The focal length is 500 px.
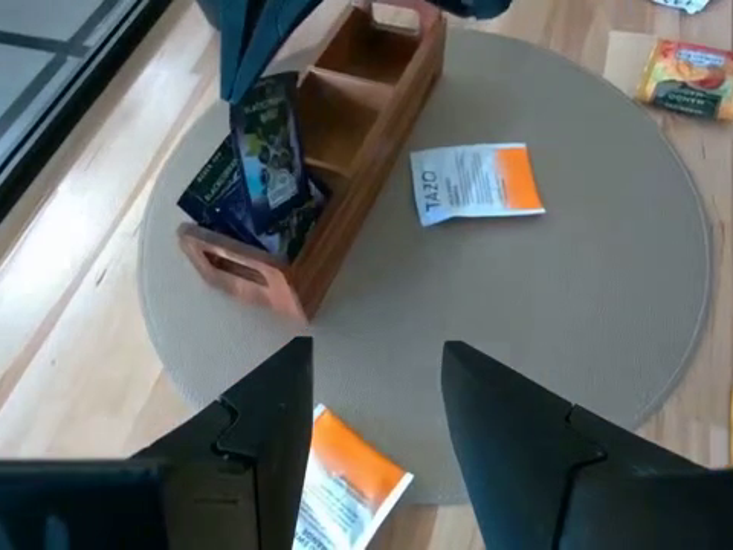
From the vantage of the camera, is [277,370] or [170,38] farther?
[170,38]

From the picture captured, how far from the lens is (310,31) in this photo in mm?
449

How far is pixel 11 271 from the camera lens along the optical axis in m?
0.345

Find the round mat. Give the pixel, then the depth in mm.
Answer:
(584, 291), 305 mm

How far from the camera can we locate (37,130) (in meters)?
0.391

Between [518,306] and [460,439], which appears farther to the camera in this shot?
[518,306]

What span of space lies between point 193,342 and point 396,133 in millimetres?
196

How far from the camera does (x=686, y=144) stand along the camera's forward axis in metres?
0.354

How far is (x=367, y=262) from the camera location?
12.84 inches

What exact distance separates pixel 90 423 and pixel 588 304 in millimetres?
307

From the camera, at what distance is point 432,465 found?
263mm

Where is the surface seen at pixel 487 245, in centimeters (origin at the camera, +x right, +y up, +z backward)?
(7.8, 1.9, -32.6)

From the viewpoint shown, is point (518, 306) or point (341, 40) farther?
point (341, 40)

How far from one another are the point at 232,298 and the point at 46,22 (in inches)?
92.16

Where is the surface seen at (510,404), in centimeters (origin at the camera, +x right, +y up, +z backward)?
(2.2, -2.0, -7.6)

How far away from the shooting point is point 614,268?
311 millimetres

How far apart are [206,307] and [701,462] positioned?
29.1 centimetres

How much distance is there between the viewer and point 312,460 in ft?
0.860
